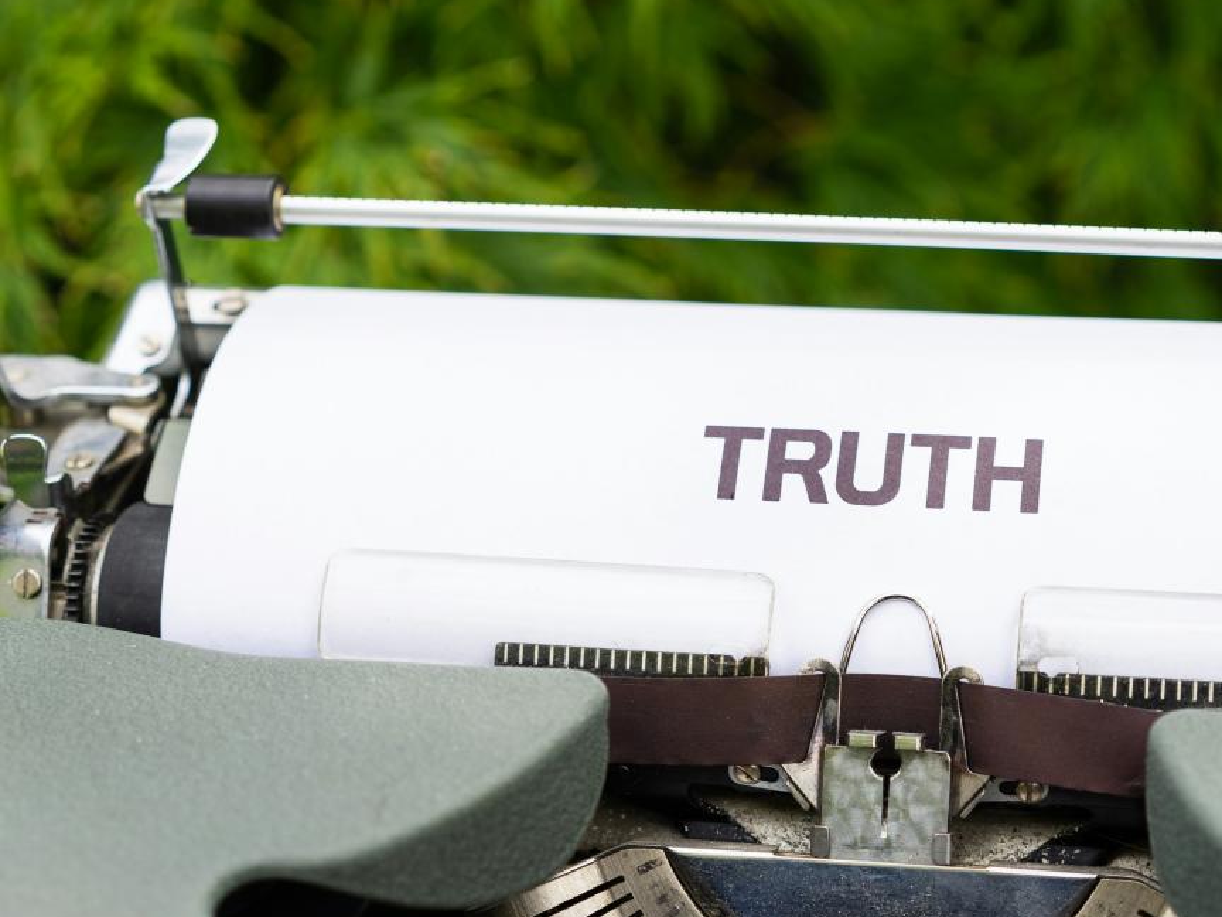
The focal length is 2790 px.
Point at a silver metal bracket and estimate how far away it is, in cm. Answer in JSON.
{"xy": [888, 776], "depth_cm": 40.7}
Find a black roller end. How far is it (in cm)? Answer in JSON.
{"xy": [133, 569], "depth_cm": 42.7}
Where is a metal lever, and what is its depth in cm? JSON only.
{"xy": [160, 217], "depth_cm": 46.3}
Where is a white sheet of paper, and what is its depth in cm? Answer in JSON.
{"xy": [1079, 389], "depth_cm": 42.6}
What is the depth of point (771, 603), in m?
0.410
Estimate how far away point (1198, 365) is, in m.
0.429
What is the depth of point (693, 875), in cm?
40.9
